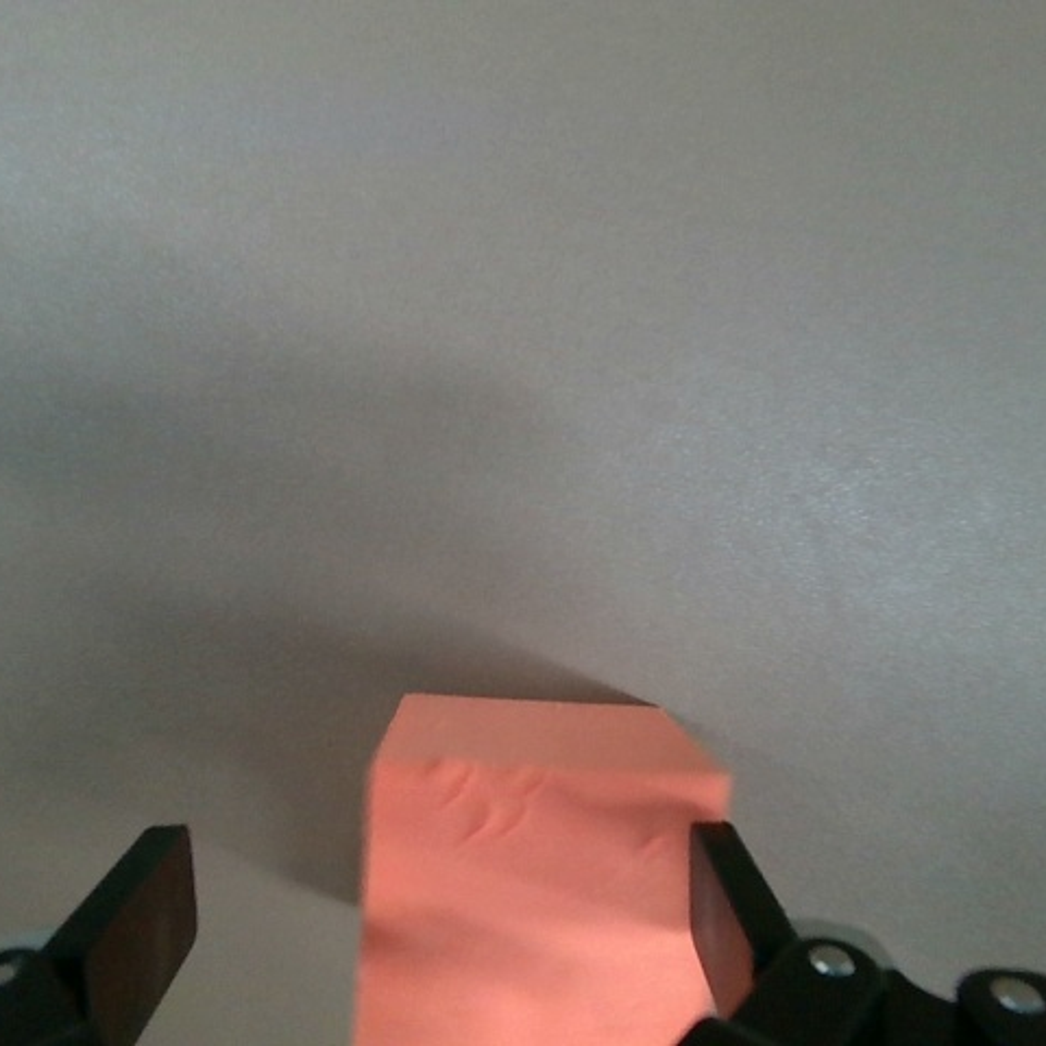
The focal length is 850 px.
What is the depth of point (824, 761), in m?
0.201
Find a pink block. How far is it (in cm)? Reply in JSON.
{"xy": [524, 883], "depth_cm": 14.5}
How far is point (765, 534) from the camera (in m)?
0.196
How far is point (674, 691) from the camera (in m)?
0.200
